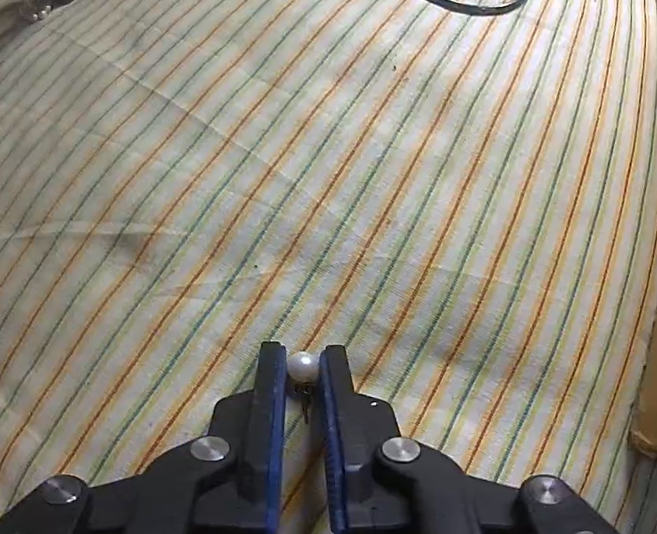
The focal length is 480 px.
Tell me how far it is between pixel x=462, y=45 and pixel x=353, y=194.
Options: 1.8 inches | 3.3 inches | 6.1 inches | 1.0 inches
3.3 inches
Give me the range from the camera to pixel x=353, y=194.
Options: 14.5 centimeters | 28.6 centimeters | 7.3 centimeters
14.5 centimeters
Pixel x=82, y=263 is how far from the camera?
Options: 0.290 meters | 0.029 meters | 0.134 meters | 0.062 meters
0.134 meters
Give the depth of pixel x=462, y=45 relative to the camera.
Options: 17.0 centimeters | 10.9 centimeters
17.0 centimeters
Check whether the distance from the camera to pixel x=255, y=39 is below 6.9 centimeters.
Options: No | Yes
No
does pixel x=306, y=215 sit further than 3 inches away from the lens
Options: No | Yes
Yes
